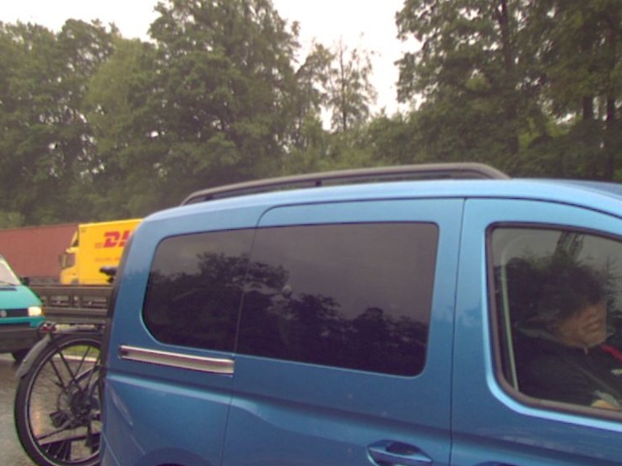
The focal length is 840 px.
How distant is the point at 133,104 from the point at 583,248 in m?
64.9

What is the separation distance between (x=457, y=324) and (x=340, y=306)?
443mm

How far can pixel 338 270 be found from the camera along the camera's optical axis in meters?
2.87

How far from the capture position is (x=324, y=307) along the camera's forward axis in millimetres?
2728

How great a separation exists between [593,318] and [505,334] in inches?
15.5

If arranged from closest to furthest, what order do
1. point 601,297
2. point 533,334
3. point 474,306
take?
point 601,297
point 533,334
point 474,306

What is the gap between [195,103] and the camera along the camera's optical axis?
205 feet

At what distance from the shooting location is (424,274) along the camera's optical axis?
279cm

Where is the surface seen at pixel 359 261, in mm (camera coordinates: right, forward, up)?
(165, 2813, -94)

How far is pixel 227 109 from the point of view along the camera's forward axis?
65294 millimetres

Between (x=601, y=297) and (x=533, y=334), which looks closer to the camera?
(x=601, y=297)

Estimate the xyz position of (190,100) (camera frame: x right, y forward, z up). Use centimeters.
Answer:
(-870, 6099, 930)

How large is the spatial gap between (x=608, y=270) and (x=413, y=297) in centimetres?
68

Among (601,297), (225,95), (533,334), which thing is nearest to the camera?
(601,297)

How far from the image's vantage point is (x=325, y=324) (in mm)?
2933

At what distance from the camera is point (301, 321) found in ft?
9.37

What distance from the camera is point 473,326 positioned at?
2.82m

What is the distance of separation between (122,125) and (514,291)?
6372cm

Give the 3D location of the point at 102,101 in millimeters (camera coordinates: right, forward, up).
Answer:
(-17700, 71467, 10893)

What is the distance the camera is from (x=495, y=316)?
8.43ft

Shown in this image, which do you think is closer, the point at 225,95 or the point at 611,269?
the point at 611,269

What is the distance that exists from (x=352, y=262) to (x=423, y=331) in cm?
33

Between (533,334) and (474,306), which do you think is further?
(474,306)
